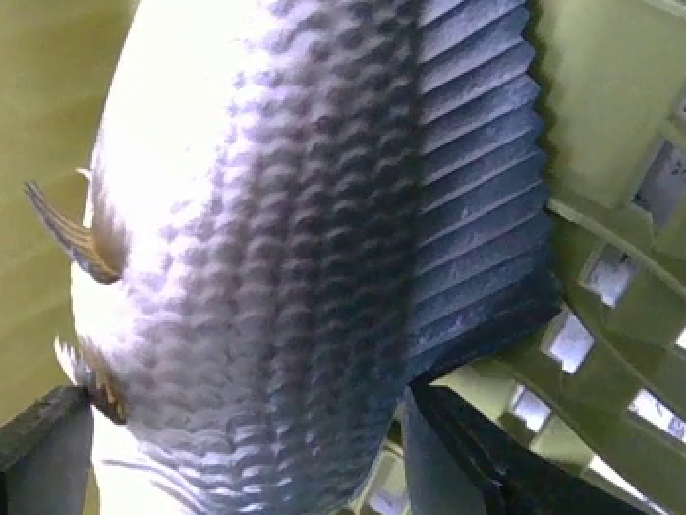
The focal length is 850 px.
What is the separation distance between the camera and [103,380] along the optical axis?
0.141 m

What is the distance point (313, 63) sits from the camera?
117mm

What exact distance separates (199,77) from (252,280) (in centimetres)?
3.0

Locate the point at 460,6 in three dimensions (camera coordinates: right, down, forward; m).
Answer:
(0.016, -0.034, 0.118)

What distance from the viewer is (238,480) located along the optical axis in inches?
5.67

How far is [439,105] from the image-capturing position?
0.123 meters

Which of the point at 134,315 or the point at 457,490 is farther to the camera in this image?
the point at 134,315

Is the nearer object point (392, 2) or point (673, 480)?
point (392, 2)

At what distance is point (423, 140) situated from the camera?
124mm

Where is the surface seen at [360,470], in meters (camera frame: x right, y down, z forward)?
(0.003, 0.038, 0.151)

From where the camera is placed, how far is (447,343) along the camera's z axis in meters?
0.140

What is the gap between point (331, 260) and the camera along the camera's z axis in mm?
126

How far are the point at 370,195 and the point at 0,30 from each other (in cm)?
6.5

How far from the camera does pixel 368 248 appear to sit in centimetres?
12.7

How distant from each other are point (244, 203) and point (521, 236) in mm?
42

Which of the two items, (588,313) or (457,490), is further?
(588,313)

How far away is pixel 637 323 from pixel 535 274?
17 mm

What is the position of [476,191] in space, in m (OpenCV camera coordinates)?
(0.019, -0.010, 0.128)

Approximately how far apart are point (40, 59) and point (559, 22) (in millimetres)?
84

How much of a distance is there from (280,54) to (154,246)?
0.034 m

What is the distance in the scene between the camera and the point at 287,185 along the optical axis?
122 mm
